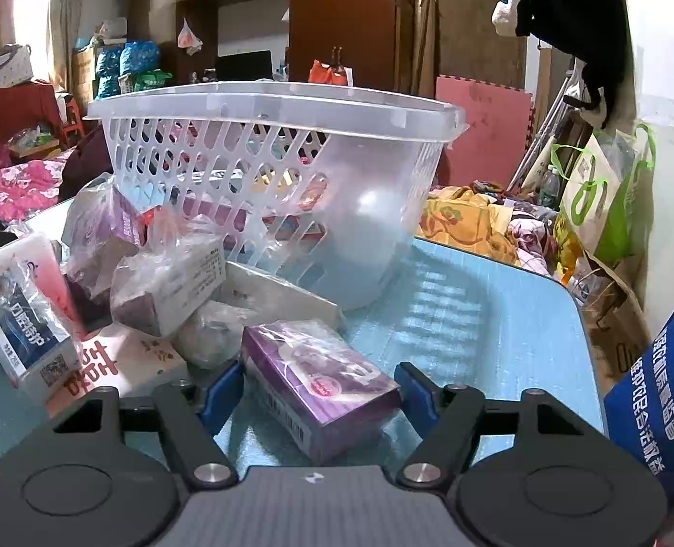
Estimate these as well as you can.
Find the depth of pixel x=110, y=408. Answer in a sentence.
The camera sees pixel x=110, y=408 at a depth of 69 millimeters.

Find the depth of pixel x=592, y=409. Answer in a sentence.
The camera sees pixel x=592, y=409 at a depth of 165 millimeters.

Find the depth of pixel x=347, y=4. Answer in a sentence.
The camera sees pixel x=347, y=4 at a depth of 1895 millimeters.

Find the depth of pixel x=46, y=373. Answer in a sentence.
The camera sees pixel x=46, y=373 at a depth of 105 millimeters.

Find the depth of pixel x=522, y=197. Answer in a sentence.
The camera sees pixel x=522, y=197 at a depth of 1498 millimeters.

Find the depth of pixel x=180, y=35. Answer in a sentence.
The camera sees pixel x=180, y=35 at a depth of 2434 millimeters.

